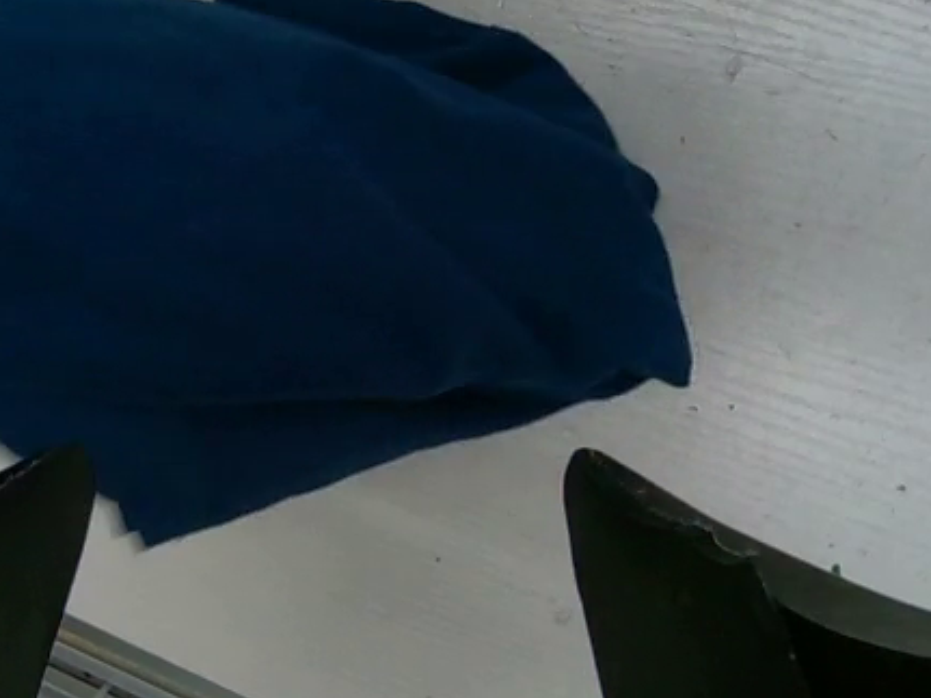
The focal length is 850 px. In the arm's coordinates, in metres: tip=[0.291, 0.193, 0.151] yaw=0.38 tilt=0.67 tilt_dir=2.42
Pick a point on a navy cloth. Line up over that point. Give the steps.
Navy cloth: pixel (262, 243)
Going straight down, the gripper lands at: (465, 327)
Error right in the image ≈ -0.056 m
Error up in the image ≈ 0.024 m
Image right, in the arm's axes = (cos(yaw), sin(yaw)) = (cos(0.38), sin(0.38)) = (0.929, 0.371)
Image up, in the arm's axes = (-sin(yaw), cos(yaw)) = (-0.371, 0.929)
Move = error right * image right + error up * image up = -0.056 * (0.929, 0.371) + 0.024 * (-0.371, 0.929) = (-0.061, 0.002) m
New position = tip + move = (0.291, 0.193) + (-0.061, 0.002) = (0.230, 0.195) m
Length of the move = sqrt((-0.061)^2 + 0.002^2) = 0.061 m
Lined up before moving (within 0.02 m)? 0.061 >= 0.02, so no
